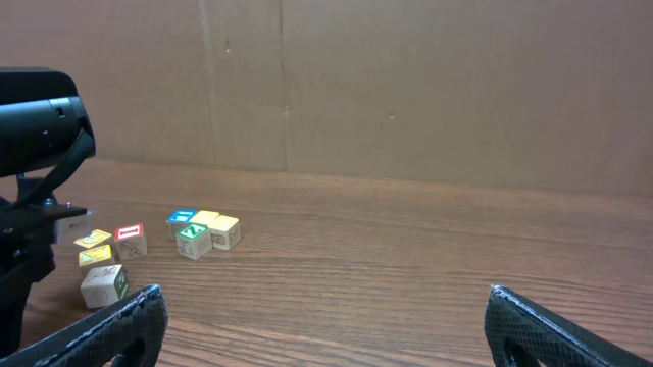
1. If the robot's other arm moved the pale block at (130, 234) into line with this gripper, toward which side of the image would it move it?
right
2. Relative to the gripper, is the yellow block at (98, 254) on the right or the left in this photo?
left
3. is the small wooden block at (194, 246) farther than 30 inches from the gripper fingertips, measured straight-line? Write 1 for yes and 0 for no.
0
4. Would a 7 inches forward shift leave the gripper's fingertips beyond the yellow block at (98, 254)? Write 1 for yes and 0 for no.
0
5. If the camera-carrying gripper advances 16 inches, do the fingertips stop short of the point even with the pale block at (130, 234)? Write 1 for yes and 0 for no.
0
